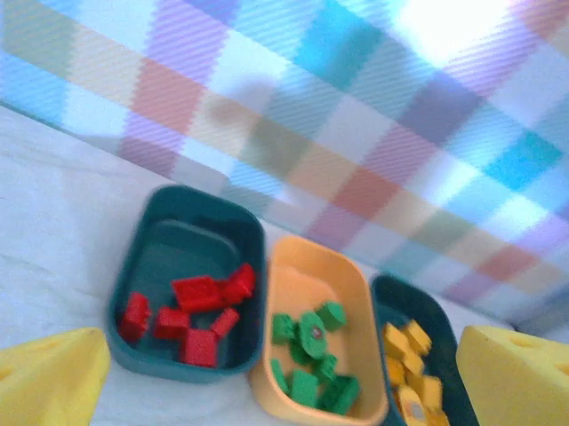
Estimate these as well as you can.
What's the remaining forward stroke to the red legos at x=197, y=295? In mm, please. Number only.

258

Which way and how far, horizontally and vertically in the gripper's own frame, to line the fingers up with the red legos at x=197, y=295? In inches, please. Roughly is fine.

left 4, down 8

